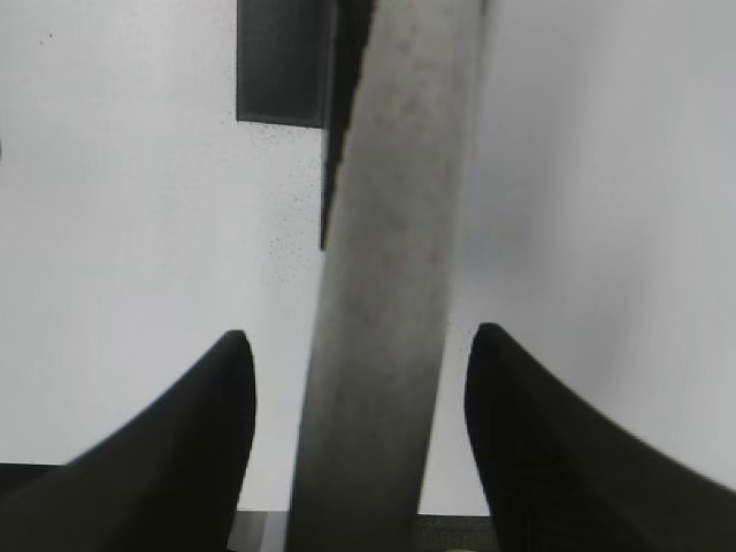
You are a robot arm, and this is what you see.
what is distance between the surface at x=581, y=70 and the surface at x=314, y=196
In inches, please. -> 4 inches
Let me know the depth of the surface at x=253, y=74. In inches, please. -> 7 inches
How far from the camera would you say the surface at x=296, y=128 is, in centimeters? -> 20 centimeters
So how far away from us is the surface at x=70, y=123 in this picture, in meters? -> 0.19 meters
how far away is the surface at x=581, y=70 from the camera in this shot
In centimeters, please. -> 20 centimeters
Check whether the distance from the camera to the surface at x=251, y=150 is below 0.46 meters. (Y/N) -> Y
